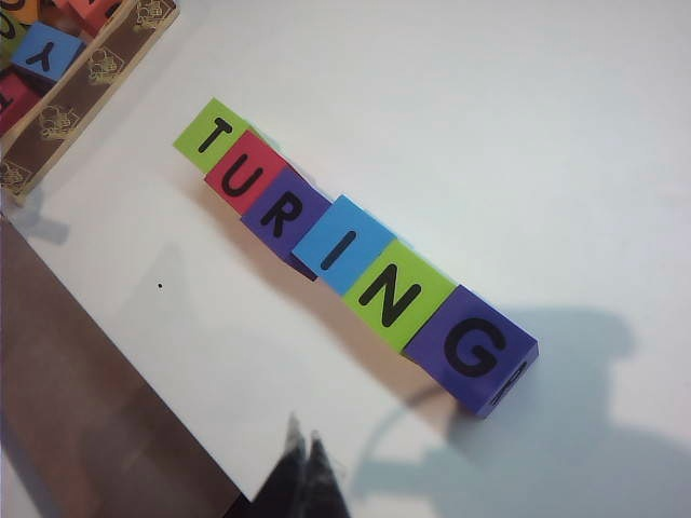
Prompt: Filling the blank in 'the purple block seen at (469, 345) is to the ___ of the blue block seen at (347, 240)', which word makes it false, right or left?
Response: Left

Prompt: Suppose something hits the blue block seen at (347, 240) on the side next to the purple block seen at (469, 345). Does the blue block seen at (347, 240) move left or right in the image?
Response: Left

